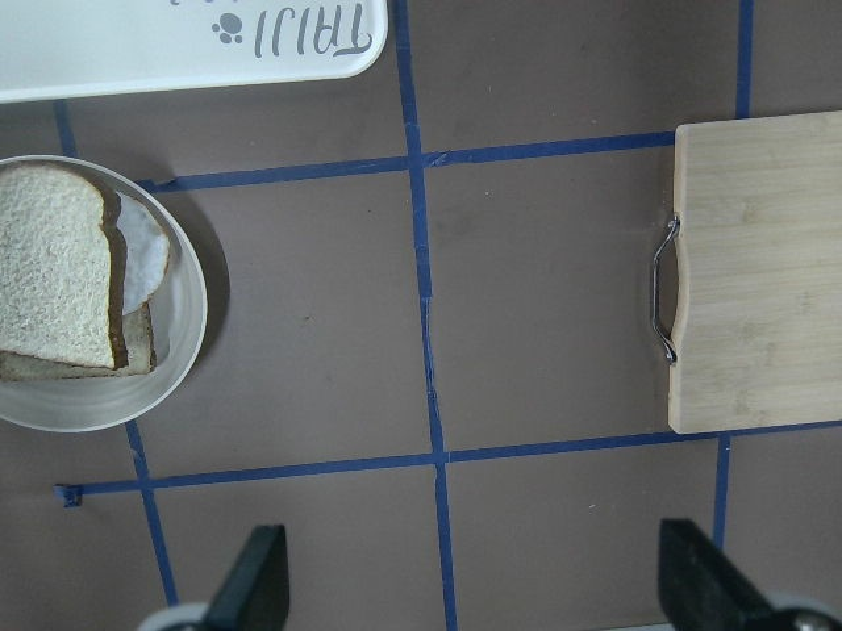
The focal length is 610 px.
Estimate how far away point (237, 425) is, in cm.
49.5
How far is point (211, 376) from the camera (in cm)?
48.4
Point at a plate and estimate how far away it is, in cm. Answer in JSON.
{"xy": [88, 404], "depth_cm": 48.0}
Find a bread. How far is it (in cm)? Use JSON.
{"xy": [62, 246], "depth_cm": 41.3}
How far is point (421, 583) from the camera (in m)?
0.54
